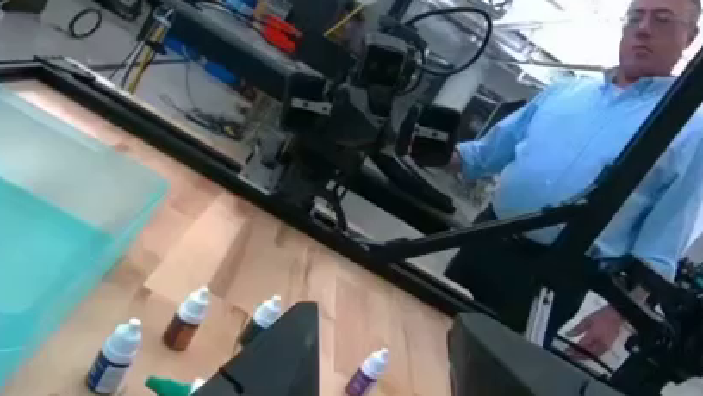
Give the depth of the surface at (452, 302) relative to the camera. -> 32 inches.
Please compute the straight-line distance between the surface at (452, 302) and the surface at (145, 395). -> 22 inches.
Is the surface at (145, 395) in front of the surface at (74, 212), as seen from the camera? Yes or no? -> Yes.
Check whether the surface at (192, 336) lies at a greater depth than the surface at (247, 319). Yes or no? -> No.
